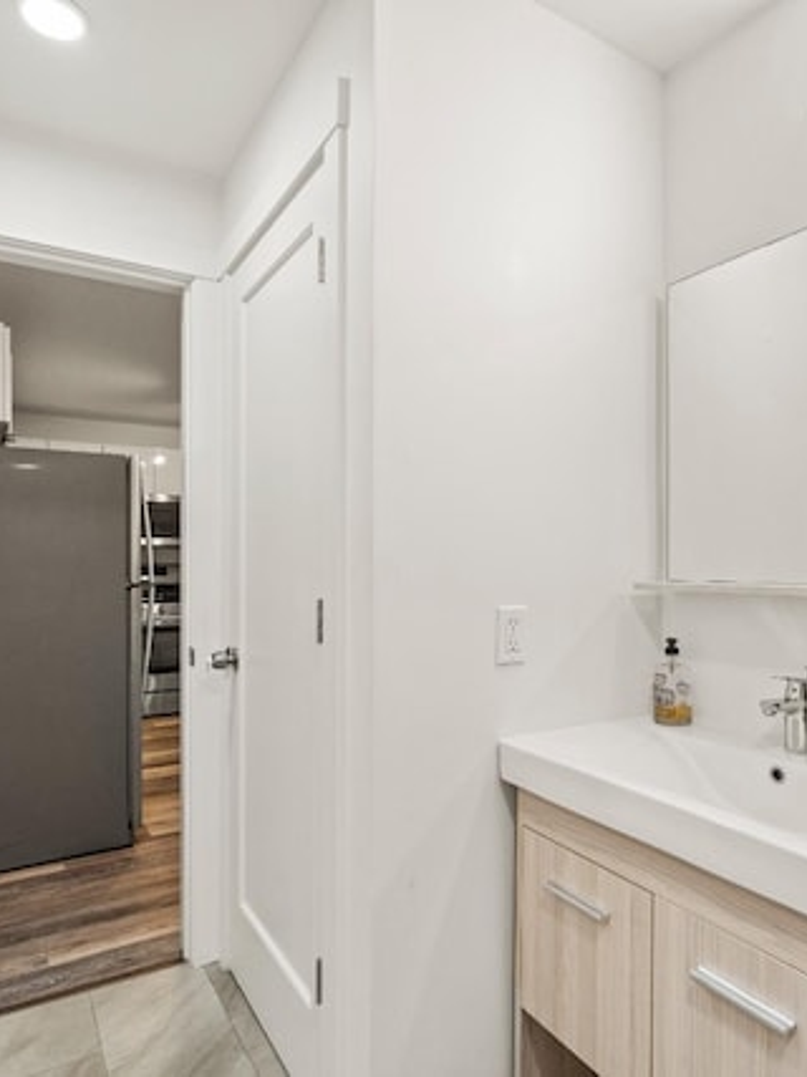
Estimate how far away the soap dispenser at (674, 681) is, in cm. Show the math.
Endpoints: (672, 636), (672, 726)
Physical size: about 20.2 cm
Size in the image = 726 - 636 = 90 px
Focal length: about 740 px
Depth = focal length * physical size / size in the image = 740 * 20.2 / 90 = 166.1 cm
